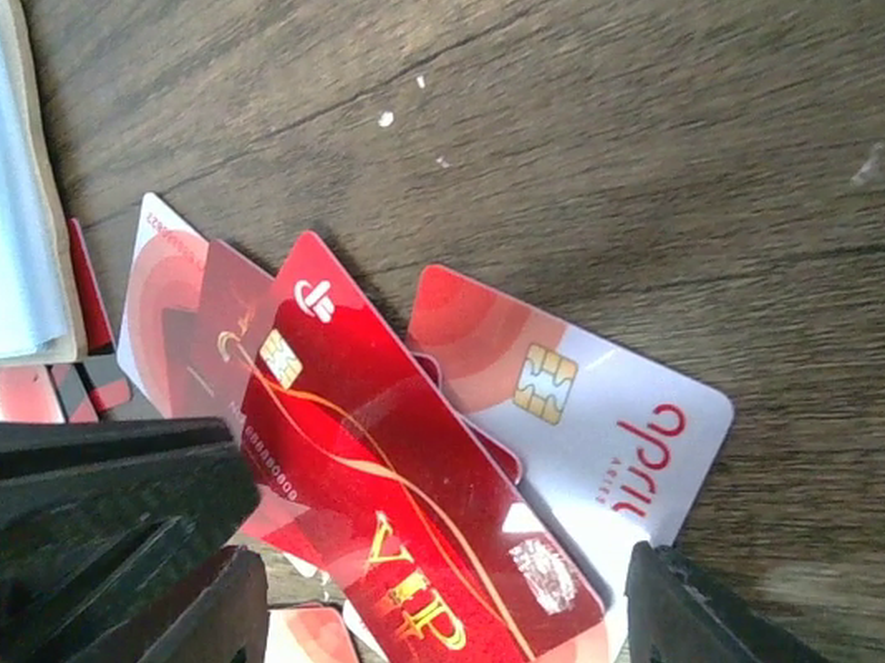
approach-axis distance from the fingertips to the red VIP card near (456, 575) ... 1.8 centimetres.
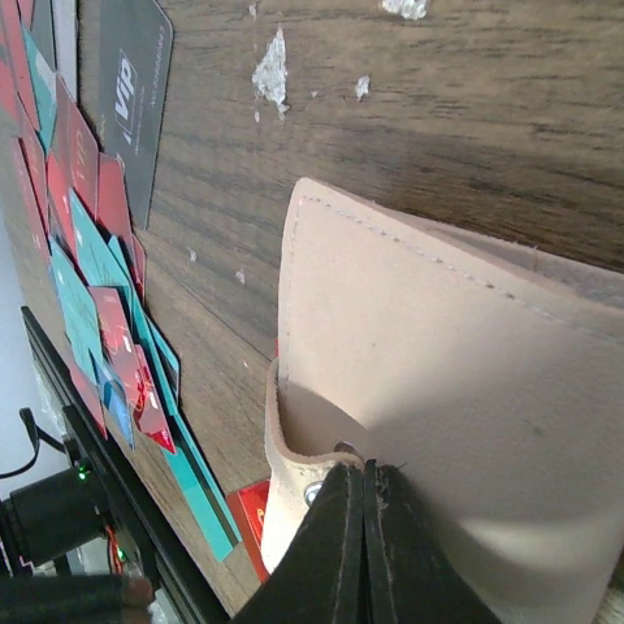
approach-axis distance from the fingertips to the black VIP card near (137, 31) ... 11.2 centimetres.
